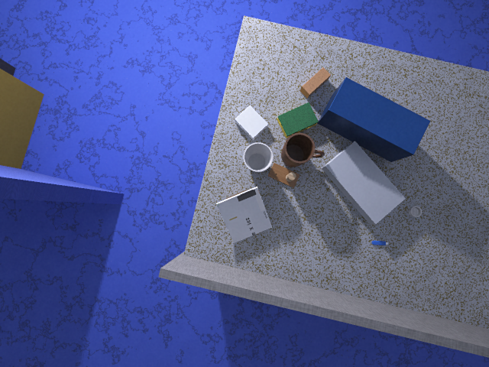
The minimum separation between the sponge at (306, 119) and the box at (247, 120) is 3 centimetres.
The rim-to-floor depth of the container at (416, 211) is 1 centimetre.
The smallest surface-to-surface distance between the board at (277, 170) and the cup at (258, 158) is 2 centimetres.
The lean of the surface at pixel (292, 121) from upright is 90 degrees.
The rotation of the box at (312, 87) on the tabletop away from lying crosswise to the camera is 43 degrees.
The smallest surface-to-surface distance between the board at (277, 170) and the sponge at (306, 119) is 9 centimetres.
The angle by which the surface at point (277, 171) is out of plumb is 90 degrees.
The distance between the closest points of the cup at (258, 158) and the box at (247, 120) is 4 centimetres.
